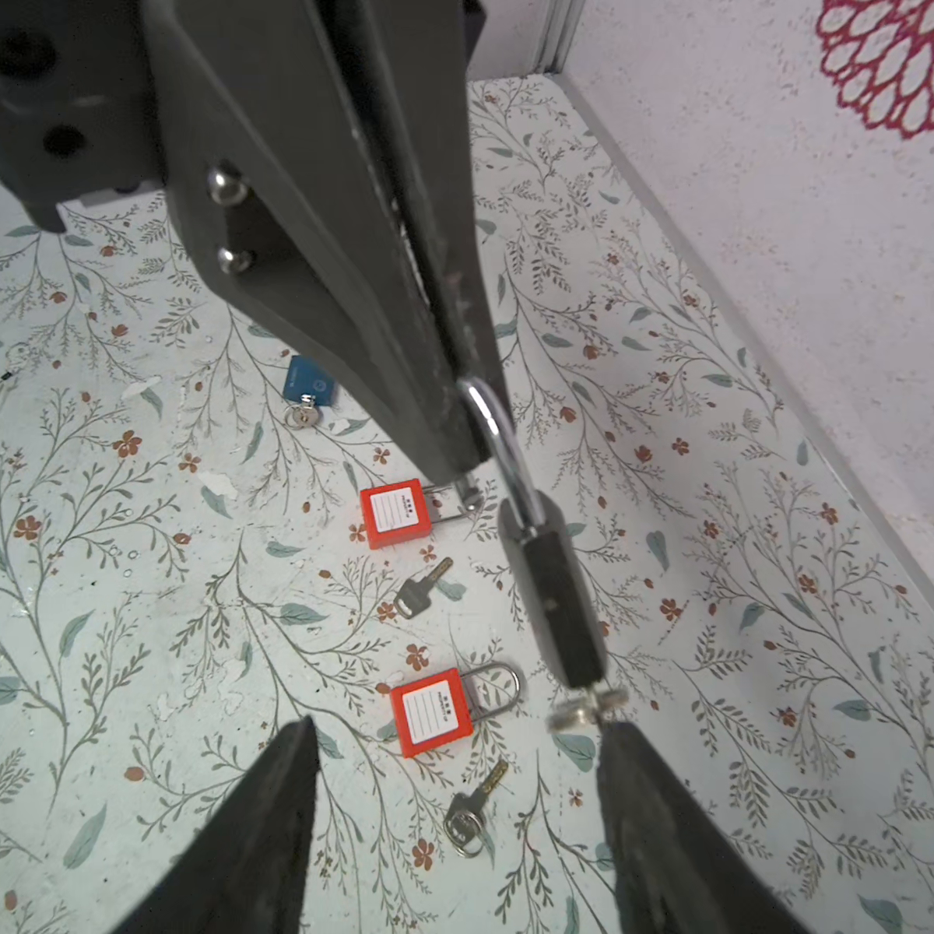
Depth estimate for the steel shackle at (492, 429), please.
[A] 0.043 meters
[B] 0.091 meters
[B]
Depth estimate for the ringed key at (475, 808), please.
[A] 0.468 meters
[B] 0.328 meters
[B]
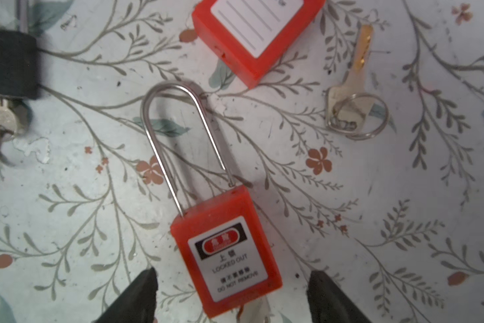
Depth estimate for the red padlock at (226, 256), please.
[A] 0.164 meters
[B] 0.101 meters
[B]
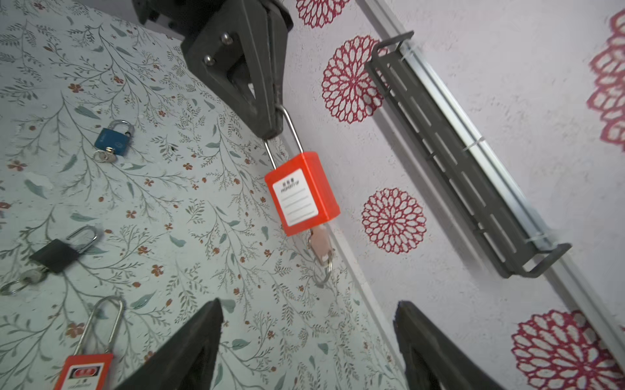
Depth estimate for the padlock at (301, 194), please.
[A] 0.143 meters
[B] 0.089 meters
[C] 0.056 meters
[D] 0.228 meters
[A]
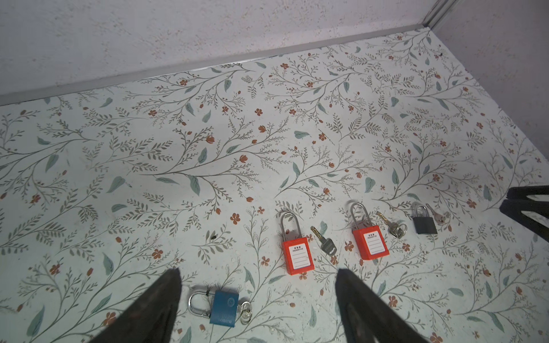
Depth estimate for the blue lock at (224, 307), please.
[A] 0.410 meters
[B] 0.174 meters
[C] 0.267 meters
[C]
